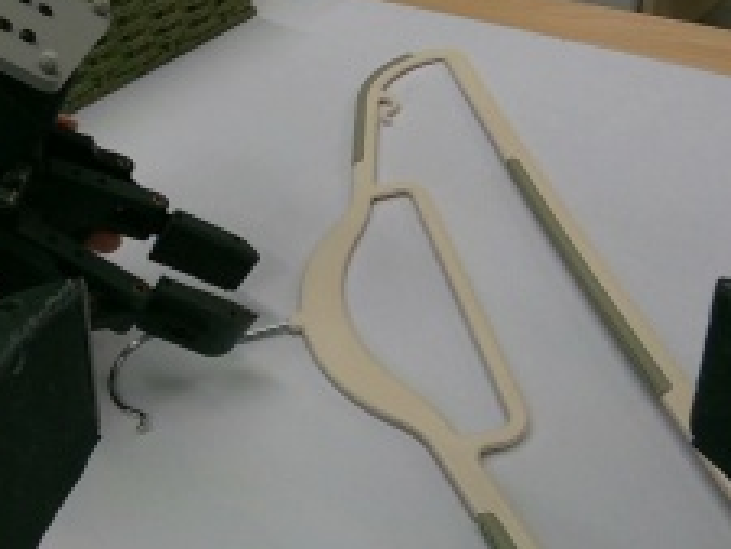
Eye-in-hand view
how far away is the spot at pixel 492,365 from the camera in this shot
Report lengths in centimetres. The spot at pixel 492,365 sits about 26.5 cm away.
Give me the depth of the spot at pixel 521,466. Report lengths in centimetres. About 23.5 cm from the camera.
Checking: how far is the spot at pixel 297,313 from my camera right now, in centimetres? About 29.5 cm from the camera.
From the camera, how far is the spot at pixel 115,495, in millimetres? 243 mm, roughly.
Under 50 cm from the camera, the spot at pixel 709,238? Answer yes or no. Yes.
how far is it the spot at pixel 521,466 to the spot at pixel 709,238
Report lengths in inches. Straight line: 5.4 in.
